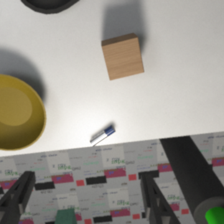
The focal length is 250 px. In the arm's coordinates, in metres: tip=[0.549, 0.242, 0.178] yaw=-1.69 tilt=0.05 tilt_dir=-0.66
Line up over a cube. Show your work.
Cube: pixel (122, 56)
Spot straight below the gripper: (95, 78)
Offset right in the picture ≈ 0.039 m
Offset up in the picture ≈ 0.046 m
Picture right, in the arm's axes = (cos(yaw), sin(yaw)) = (cos(-1.69), sin(-1.69)) = (-0.119, -0.993)
Picture up, in the arm's axes = (-sin(yaw), cos(yaw)) = (0.993, -0.119)
Move = offset right * picture right + offset up * picture up = 0.039 * (-0.119, -0.993) + 0.046 * (0.993, -0.119) = (0.041, -0.044) m
New position = tip + move = (0.549, 0.242) + (0.041, -0.044) = (0.590, 0.198) m
Length of the move = sqrt(0.041^2 + (-0.044)^2) = 0.060 m
Already lined up (within 0.02 m)? 0.060 >= 0.02, so no
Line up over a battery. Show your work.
Battery: pixel (102, 135)
Spot straight below the gripper: (95, 78)
Offset right in the picture ≈ 0.014 m
Offset up in the picture ≈ -0.102 m
Picture right, in the arm's axes = (cos(yaw), sin(yaw)) = (cos(-1.69), sin(-1.69)) = (-0.119, -0.993)
Picture up, in the arm's axes = (-sin(yaw), cos(yaw)) = (0.993, -0.119)
Move = offset right * picture right + offset up * picture up = 0.014 * (-0.119, -0.993) + (-0.102) * (0.993, -0.119) = (-0.103, -0.002) m
New position = tip + move = (0.549, 0.242) + (-0.103, -0.002) = (0.446, 0.240) m
Length of the move = sqrt((-0.103)^2 + (-0.002)^2) = 0.103 m
Already lined up (within 0.02 m)? 0.103 >= 0.02, so no
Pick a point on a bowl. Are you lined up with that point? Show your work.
Bowl: pixel (3, 112)
Spot straight below the gripper: (95, 78)
Offset right in the picture ≈ -0.157 m
Offset up in the picture ≈ -0.064 m
Picture right, in the arm's axes = (cos(yaw), sin(yaw)) = (cos(-1.69), sin(-1.69)) = (-0.119, -0.993)
Picture up, in the arm's axes = (-sin(yaw), cos(yaw)) = (0.993, -0.119)
Move = offset right * picture right + offset up * picture up = -0.157 * (-0.119, -0.993) + (-0.064) * (0.993, -0.119) = (-0.045, 0.164) m
New position = tip + move = (0.549, 0.242) + (-0.045, 0.164) = (0.504, 0.406) m
Length of the move = sqrt((-0.045)^2 + 0.164^2) = 0.170 m
Lined up (within 0.02 m)? 0.170 >= 0.02, so no
